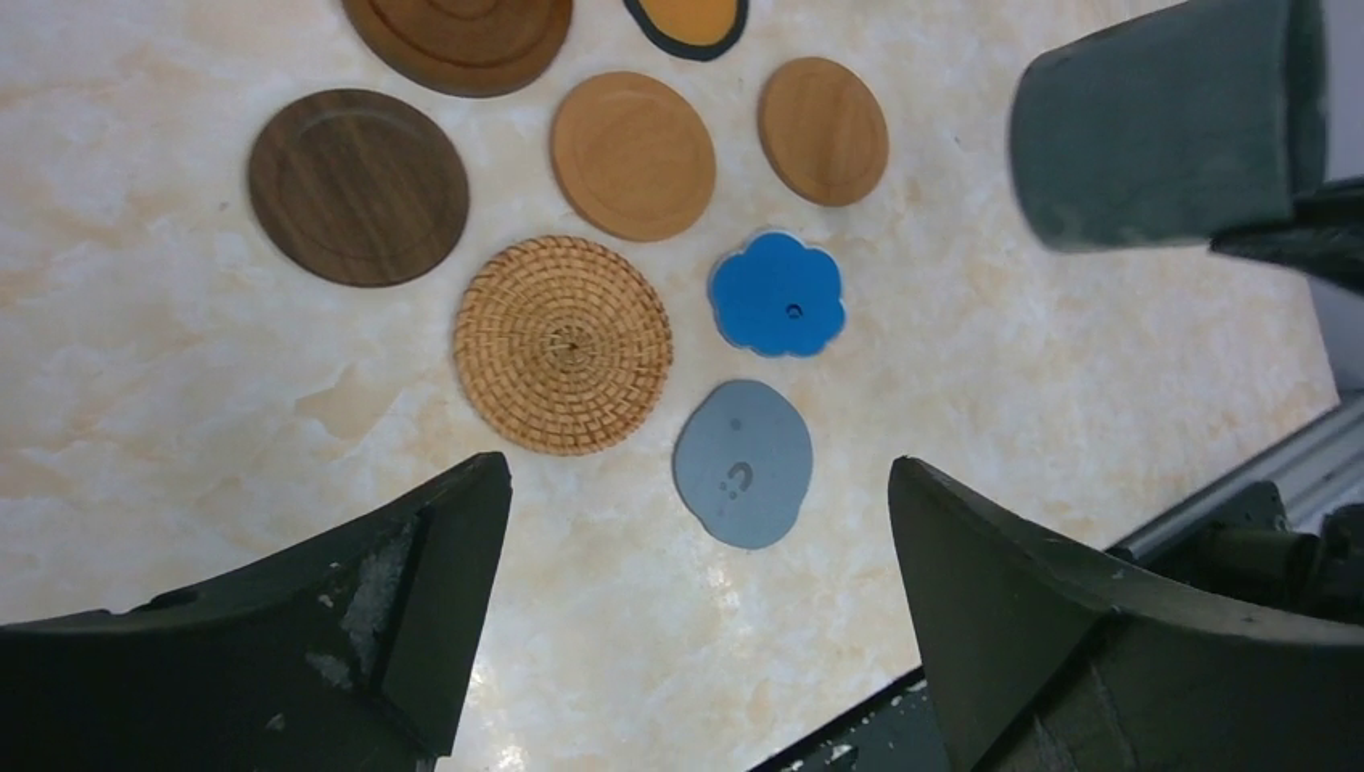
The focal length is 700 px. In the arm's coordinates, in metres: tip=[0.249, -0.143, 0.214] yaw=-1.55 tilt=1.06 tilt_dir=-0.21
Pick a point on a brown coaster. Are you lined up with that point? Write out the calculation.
Brown coaster: at (560, 322)
Spot straight below the gripper: (529, 483)
Error right in the image: about 0.011 m
Error up in the image: about 0.078 m
Image right, in the arm's axes = (cos(yaw), sin(yaw)) = (cos(-1.55), sin(-1.55)) = (0.021, -1.000)
Image up, in the arm's axes = (-sin(yaw), cos(yaw)) = (1.000, 0.021)
Move = error right * image right + error up * image up = 0.011 * (0.021, -1.000) + 0.078 * (1.000, 0.021) = (0.078, -0.009) m
Goal = tip + move = (0.249, -0.143) + (0.078, -0.009) = (0.327, -0.152) m
Length of the move = sqrt(0.078^2 + (-0.009)^2) = 0.079 m
Lined up (within 0.02 m)? 0.079 >= 0.02, so no
